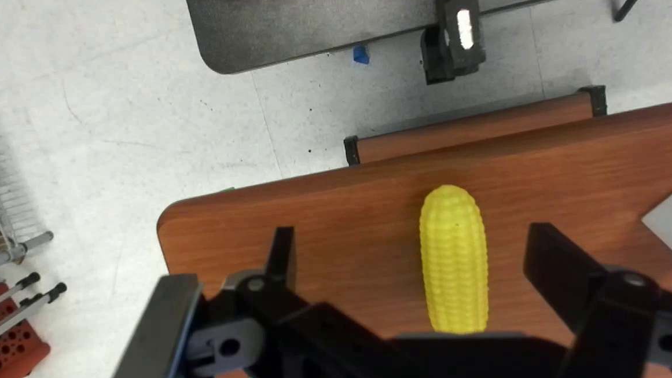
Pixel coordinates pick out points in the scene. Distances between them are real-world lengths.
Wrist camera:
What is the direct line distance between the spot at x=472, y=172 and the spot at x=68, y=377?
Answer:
1601mm
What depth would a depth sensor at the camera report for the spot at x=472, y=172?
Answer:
231mm
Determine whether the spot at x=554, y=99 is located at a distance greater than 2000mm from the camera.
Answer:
nope
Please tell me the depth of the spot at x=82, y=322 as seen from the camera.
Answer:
1308mm
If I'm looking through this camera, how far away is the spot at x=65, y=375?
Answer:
1369mm
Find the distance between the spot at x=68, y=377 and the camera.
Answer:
1369mm
